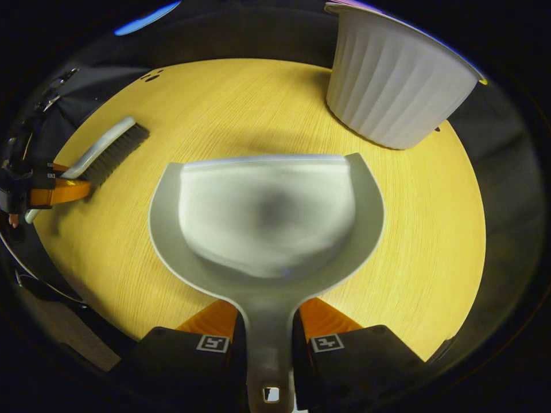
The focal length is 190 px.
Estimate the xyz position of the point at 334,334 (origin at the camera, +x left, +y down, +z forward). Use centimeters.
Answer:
(-3.1, 7.2, 6.7)

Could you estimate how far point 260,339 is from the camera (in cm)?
8.2

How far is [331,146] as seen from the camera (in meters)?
0.225

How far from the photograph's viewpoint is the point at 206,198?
0.581 ft

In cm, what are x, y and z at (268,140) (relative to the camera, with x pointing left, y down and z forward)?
(0.9, -9.7, 22.3)

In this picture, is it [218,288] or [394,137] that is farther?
[394,137]

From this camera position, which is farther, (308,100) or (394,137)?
(308,100)

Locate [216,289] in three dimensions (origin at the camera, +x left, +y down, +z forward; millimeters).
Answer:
(44, 72, 120)

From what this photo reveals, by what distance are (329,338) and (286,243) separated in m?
0.107

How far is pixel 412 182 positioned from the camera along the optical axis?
0.213 meters

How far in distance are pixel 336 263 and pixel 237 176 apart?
0.131m

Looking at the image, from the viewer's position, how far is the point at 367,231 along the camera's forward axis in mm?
139

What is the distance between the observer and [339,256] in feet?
0.490

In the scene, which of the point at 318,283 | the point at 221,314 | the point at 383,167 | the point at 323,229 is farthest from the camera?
the point at 383,167

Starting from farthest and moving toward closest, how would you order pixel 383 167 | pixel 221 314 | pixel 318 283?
pixel 383 167, pixel 318 283, pixel 221 314

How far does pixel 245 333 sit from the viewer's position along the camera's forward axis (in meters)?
0.079

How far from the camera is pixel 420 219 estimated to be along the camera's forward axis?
0.192 m

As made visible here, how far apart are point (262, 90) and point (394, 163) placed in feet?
0.858

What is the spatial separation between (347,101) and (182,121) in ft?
0.809

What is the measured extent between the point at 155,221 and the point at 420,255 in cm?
30.5

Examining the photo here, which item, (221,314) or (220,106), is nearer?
(221,314)

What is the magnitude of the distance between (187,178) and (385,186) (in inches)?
9.45

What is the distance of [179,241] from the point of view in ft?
0.506
